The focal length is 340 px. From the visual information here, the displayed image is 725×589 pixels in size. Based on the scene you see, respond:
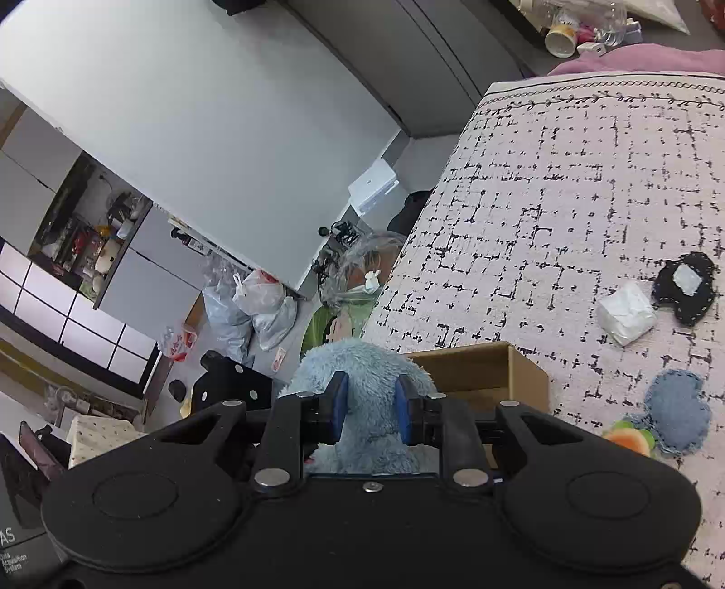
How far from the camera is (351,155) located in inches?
53.12

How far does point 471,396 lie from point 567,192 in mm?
229

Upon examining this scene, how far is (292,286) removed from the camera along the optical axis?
1.337 metres

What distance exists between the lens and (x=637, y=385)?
0.188 meters

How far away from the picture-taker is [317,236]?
4.434ft

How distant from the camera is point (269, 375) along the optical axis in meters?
1.300

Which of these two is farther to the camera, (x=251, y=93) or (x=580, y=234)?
(x=251, y=93)

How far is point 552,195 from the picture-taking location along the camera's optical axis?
31.1 centimetres

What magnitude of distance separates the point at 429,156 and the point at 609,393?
131.7 centimetres

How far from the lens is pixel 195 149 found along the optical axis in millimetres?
1009

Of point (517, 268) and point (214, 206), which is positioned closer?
point (517, 268)

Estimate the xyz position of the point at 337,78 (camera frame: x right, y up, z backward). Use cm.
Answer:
(-14.9, 92.7, -120.6)

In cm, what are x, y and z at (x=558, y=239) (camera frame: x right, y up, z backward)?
(18.0, 5.7, -29.1)

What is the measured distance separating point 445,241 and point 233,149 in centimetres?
103.4

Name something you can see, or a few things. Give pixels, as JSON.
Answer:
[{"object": "white square", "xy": [687, 277]}]

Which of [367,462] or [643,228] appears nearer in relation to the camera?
[367,462]

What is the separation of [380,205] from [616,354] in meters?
1.056

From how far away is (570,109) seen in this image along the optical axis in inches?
12.86
